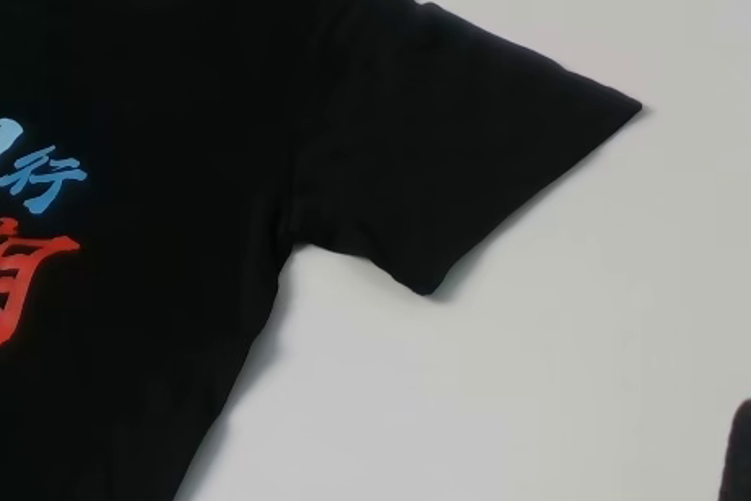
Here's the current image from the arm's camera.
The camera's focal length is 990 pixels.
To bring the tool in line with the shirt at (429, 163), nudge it right.
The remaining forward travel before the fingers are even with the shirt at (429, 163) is 0.349 m.
